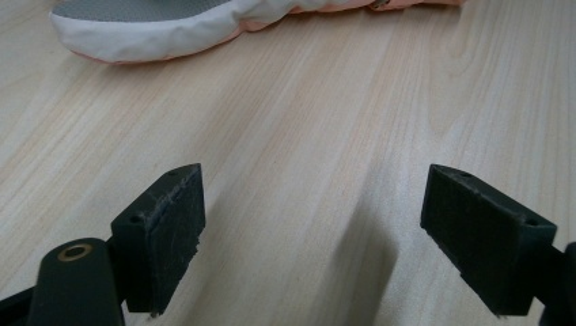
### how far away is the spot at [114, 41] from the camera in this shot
Roughly 10.7 cm.

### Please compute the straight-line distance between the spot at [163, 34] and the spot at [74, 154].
Roughly 5.8 cm.

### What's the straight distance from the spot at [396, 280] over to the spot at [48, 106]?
Roughly 15.4 cm.

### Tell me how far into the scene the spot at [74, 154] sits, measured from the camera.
Roughly 11.3 cm.

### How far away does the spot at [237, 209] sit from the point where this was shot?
Roughly 11.2 cm.

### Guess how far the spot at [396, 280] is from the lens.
Roughly 10.9 cm.

